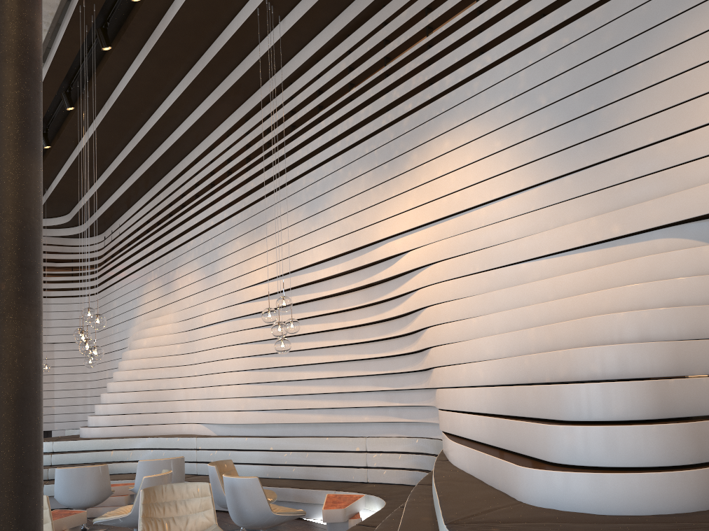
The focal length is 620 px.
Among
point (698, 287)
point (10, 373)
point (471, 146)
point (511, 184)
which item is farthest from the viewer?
point (471, 146)

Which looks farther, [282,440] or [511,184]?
[282,440]

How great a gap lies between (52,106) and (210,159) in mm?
2658

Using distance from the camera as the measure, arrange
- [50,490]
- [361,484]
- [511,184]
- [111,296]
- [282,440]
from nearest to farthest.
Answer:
[511,184], [361,484], [282,440], [50,490], [111,296]

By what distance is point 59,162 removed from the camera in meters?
11.7

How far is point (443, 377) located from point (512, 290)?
98 cm

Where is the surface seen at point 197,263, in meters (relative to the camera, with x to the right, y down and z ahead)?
(-2.39, -0.03, 9.47)

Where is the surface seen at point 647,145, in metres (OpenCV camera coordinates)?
(1.84, -0.74, 3.99)

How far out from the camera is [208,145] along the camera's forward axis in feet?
31.3

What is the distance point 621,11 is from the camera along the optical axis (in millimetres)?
4206

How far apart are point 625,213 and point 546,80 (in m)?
1.25

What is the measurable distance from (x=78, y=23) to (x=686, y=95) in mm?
6752

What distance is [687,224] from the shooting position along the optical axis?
145 inches

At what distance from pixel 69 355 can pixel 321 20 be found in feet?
34.2

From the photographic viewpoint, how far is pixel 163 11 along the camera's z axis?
752 cm

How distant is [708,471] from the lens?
2.41 metres

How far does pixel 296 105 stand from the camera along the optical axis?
759 centimetres

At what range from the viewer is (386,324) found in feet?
20.9

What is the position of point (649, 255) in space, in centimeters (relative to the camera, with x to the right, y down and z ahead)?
(180, -6, 383)

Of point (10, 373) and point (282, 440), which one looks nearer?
point (10, 373)

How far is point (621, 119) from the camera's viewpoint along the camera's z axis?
4.12 m

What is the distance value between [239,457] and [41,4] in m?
6.24

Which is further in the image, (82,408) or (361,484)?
(82,408)
